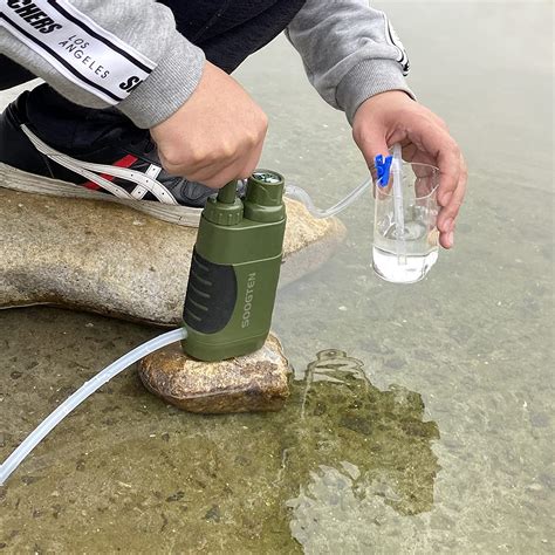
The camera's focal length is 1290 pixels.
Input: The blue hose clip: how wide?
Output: 0.012 m
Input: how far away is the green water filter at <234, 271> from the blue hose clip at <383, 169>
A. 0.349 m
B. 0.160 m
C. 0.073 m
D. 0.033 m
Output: B. 0.160 m
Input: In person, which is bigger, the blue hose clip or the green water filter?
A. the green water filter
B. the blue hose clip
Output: A. the green water filter
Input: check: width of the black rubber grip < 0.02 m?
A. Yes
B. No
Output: B. No
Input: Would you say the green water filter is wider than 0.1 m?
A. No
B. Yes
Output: A. No
